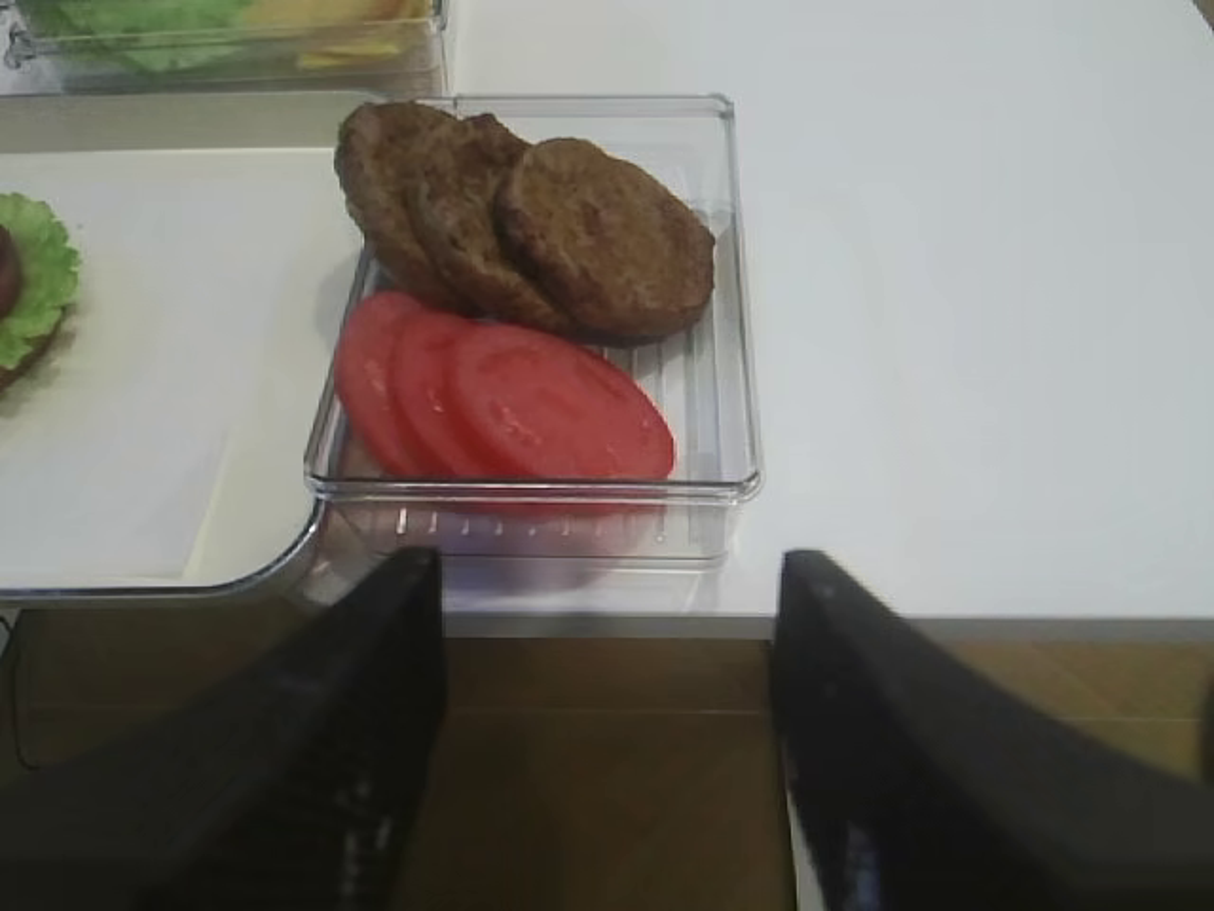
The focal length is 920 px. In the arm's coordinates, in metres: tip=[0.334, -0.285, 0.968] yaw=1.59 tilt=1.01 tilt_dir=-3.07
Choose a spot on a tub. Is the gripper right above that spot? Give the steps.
Tub: at (691, 403)
Going straight down, the gripper lands at: (655, 900)
Offset right in the image ≈ 0.018 m
Offset up in the image ≈ 0.165 m
Image right, in the arm's axes = (cos(yaw), sin(yaw)) = (cos(1.59), sin(1.59)) = (-0.019, 1.000)
Image up, in the arm's axes = (-sin(yaw), cos(yaw)) = (-1.000, -0.019)
Move = offset right × image right + offset up × image up = 0.018 × (-0.019, 1.000) + 0.165 × (-1.000, -0.019) = (-0.165, 0.015) m
Target = tip + move = (0.334, -0.285) + (-0.165, 0.015) = (0.169, -0.270) m
Distance to move = √((-0.165)² + 0.015²) = 0.166 m
Lined up (within 0.02 m)? 0.166 ≥ 0.02, so no
